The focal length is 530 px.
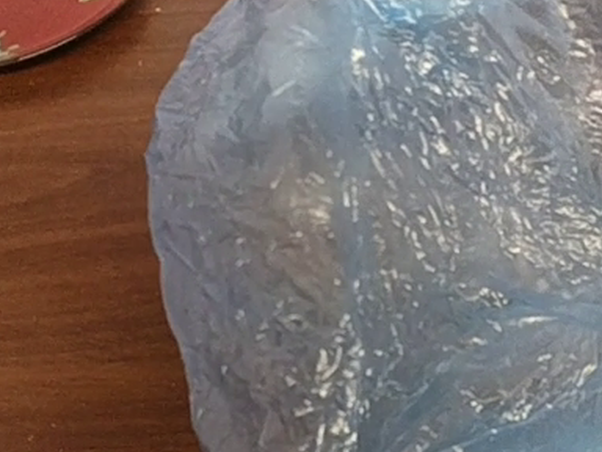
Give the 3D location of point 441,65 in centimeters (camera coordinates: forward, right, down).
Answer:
(24.2, 6.6, -7.9)

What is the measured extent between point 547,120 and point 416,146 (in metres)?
0.067

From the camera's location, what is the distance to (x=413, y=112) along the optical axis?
0.234m

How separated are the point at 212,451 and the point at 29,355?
95 millimetres

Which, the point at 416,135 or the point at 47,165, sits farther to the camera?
the point at 47,165

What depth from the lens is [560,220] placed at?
21.6 centimetres

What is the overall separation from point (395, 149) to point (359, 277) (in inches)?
2.48

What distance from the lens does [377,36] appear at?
0.803ft

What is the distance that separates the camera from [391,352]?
18.3 cm

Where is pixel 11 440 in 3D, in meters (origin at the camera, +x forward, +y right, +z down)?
(0.185, -0.123, 0.083)

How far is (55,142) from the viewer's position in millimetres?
266

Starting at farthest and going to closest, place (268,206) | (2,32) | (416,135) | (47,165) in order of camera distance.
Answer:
(2,32)
(47,165)
(416,135)
(268,206)

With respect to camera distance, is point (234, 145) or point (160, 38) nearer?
point (234, 145)

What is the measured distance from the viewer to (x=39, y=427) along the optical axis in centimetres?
18.9

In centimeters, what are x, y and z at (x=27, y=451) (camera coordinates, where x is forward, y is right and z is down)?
(18.4, -11.5, 8.7)

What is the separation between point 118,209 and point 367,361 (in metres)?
0.142

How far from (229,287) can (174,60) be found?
17.2 cm

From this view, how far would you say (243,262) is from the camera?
0.647ft

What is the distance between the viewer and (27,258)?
0.229 metres

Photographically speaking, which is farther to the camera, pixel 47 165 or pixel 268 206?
pixel 47 165

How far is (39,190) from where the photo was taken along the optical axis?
0.249m

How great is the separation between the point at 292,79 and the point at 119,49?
14.8cm

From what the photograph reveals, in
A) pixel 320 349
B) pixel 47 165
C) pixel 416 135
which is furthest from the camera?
pixel 47 165
